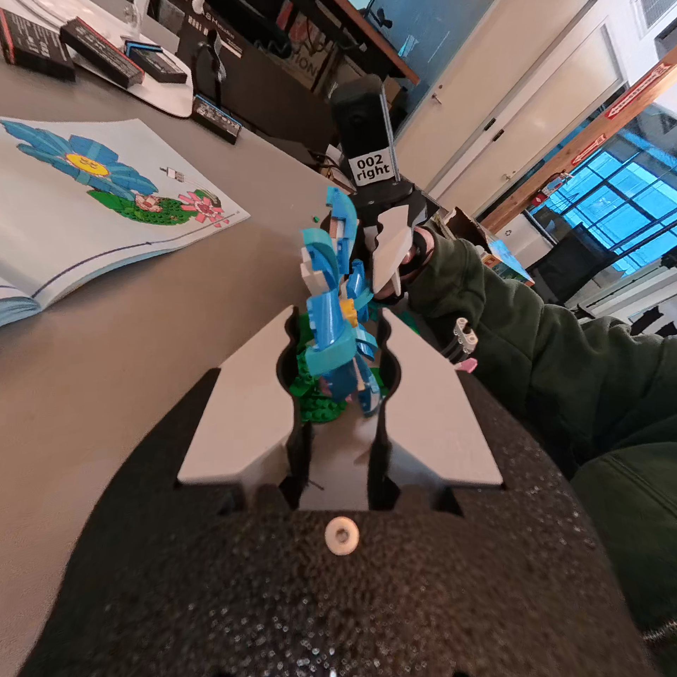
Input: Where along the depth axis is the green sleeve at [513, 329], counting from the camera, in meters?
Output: approx. 0.351 meters
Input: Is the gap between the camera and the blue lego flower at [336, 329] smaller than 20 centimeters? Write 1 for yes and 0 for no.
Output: 1
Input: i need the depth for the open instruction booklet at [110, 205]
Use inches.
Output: approx. 7.6 inches
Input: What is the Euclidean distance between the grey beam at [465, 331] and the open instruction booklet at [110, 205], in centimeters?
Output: approx. 27.1 centimeters
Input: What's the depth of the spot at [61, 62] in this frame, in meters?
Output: approx. 0.229 meters
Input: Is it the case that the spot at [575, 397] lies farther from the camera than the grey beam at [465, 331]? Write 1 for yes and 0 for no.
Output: 1
